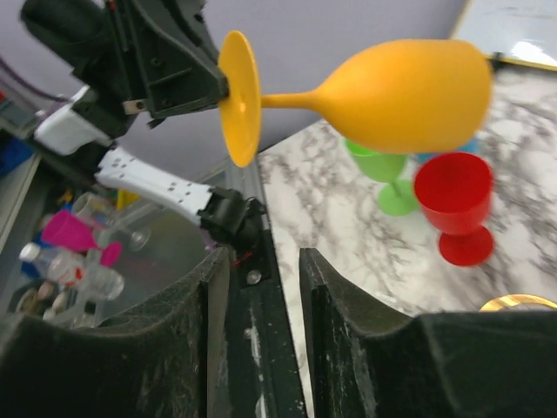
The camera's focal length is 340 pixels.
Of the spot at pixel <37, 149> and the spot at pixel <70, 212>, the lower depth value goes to the spot at pixel <37, 149>.
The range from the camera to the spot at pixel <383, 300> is 515 mm.
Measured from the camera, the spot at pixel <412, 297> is 497 mm away.
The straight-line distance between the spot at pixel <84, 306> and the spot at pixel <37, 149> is 471 mm.
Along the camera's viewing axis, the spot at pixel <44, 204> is 2634 mm out.
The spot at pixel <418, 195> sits 398 mm from the camera.
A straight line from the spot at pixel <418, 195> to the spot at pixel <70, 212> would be 782 mm long.
